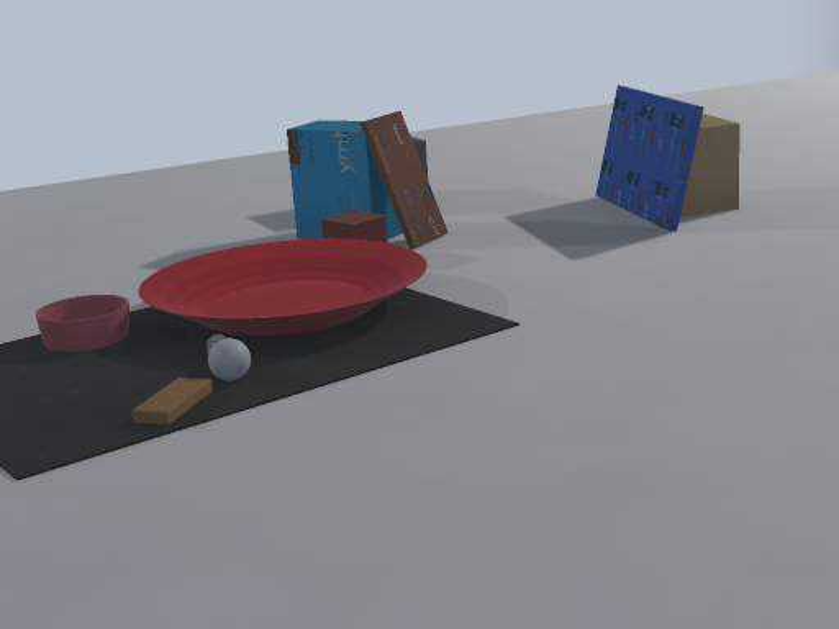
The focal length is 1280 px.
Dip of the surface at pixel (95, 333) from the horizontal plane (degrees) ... 84
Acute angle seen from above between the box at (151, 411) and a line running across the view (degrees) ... 71
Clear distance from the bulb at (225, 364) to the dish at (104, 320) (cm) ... 9
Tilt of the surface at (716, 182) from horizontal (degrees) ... 90
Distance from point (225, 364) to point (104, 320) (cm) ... 12
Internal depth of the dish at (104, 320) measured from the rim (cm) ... 2
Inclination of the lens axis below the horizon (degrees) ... 17
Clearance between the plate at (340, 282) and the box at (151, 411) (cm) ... 6
